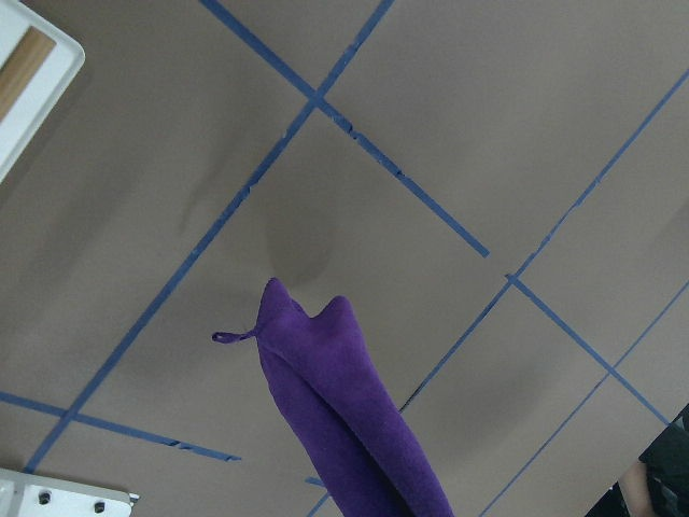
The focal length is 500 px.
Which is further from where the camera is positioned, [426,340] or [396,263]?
[426,340]

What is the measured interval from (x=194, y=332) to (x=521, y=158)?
0.429 m

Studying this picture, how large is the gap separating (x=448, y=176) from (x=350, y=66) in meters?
0.176

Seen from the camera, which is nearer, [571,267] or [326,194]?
[326,194]

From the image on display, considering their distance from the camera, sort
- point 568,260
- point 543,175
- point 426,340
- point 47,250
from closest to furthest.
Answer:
1. point 47,250
2. point 543,175
3. point 426,340
4. point 568,260

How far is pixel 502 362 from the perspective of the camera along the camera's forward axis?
0.779 m

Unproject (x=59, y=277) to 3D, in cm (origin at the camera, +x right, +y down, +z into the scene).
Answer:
(-24.7, 1.4, 43.4)

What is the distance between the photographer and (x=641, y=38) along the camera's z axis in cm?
60.8

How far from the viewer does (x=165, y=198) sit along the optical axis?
44.5cm

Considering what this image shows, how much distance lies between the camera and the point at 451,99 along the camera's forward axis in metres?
0.529

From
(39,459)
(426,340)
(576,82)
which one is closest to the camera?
(39,459)

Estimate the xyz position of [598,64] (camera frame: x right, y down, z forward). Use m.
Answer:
(0.302, -0.235, 0.595)

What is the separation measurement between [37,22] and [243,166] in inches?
7.31

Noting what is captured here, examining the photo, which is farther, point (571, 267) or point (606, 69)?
point (571, 267)

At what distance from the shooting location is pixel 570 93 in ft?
1.957

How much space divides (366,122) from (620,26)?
0.344 m

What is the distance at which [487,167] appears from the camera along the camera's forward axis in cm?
59.1

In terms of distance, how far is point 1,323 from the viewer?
0.429 meters

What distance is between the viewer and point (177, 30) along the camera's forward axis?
1.284 feet

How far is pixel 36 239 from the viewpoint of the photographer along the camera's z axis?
41.3 cm

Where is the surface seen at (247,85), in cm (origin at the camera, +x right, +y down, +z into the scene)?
(-8.5, -15.2, 43.2)

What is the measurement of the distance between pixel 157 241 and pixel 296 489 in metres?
0.424

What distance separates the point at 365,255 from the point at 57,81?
335 mm
